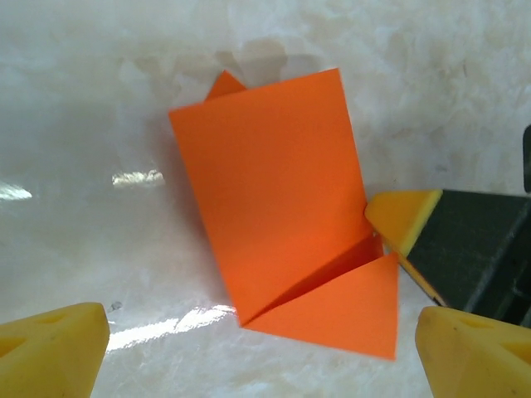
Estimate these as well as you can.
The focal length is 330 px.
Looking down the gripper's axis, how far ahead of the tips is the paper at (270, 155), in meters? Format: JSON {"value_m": 0.06}
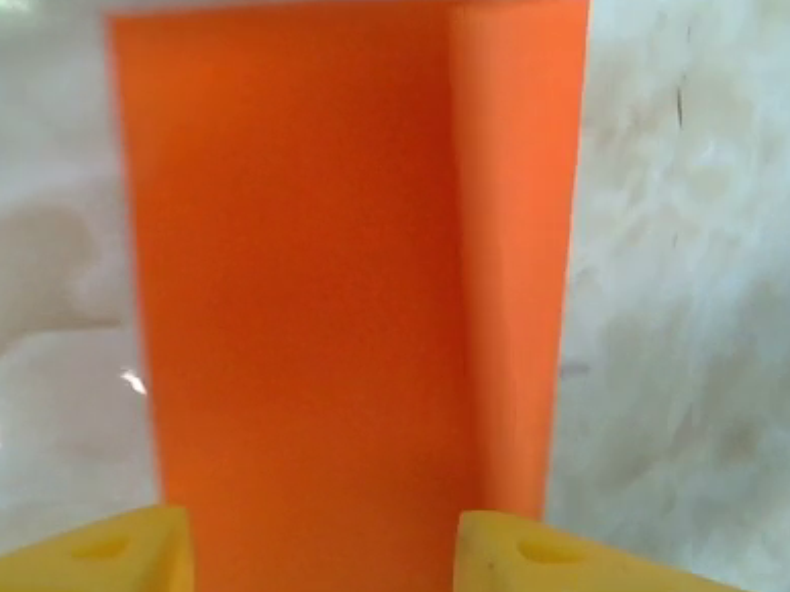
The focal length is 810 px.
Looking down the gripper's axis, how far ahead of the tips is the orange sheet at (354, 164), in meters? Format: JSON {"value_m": 0.08}
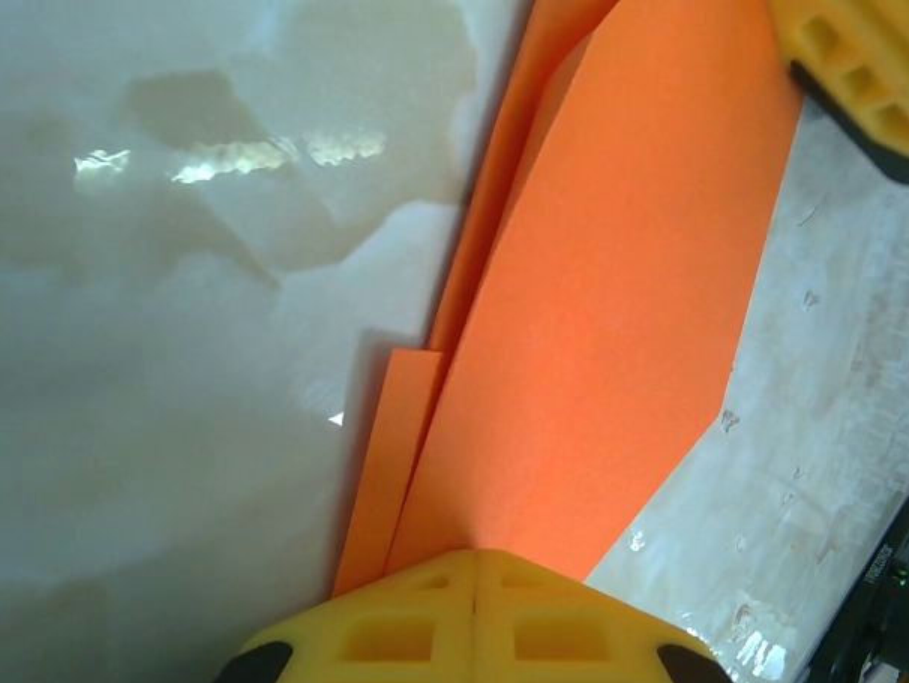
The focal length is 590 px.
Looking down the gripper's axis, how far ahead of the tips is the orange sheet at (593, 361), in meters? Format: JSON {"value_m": 0.02}
